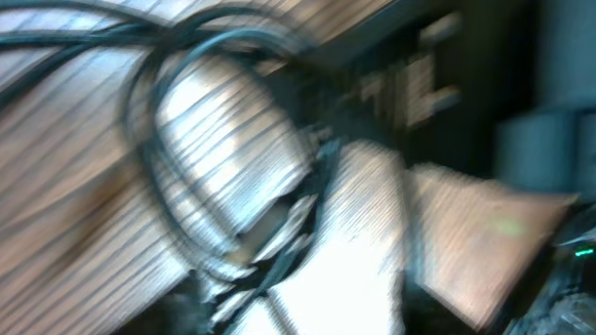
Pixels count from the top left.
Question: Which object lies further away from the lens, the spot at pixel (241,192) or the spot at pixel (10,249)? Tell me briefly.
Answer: The spot at pixel (241,192), it's more distant.

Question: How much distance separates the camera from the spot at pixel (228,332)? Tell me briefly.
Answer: 19.2 cm or so.

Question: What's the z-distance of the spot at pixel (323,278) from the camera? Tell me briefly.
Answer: Maybe 22.1 cm.

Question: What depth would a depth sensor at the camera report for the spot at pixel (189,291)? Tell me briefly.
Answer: Its depth is about 8.2 cm.

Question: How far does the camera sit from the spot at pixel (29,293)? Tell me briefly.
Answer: I'd say 14.1 cm.

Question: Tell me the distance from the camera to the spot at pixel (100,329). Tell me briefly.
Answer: The depth is 15.7 cm.

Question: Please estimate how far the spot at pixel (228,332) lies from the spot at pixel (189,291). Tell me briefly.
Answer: About 12.9 cm.

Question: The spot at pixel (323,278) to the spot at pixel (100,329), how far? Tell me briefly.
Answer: It's about 12.8 cm.

